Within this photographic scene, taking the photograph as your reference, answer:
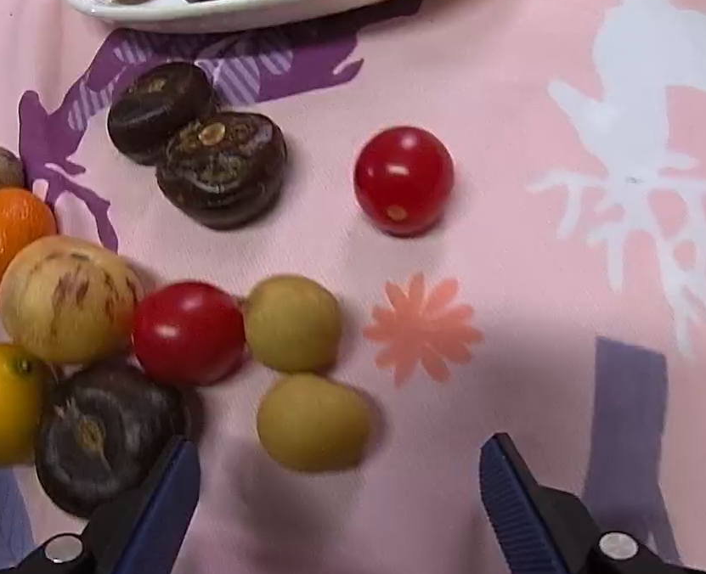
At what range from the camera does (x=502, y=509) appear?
0.10 meters

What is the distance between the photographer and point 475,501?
0.13 metres

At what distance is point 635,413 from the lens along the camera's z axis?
128mm

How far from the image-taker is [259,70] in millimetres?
196

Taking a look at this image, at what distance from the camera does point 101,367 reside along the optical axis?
0.428 feet

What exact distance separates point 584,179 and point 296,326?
0.346 ft

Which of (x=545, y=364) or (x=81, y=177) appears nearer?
(x=545, y=364)

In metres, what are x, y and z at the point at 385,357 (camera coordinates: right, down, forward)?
(0.009, 0.020, 0.145)

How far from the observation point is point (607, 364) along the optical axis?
5.29 inches

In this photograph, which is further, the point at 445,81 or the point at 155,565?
the point at 445,81

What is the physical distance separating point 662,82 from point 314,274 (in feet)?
0.51

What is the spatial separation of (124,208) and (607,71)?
192 mm

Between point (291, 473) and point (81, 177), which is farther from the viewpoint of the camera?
point (81, 177)

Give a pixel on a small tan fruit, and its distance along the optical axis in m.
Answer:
(312, 422), 0.122 m

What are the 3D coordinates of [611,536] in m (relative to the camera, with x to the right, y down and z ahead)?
(0.044, 0.041, 0.073)

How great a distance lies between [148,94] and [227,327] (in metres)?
0.10

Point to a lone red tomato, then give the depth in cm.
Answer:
(402, 180), 14.4 cm

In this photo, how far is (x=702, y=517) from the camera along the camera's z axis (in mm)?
113

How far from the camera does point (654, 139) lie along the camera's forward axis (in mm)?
160
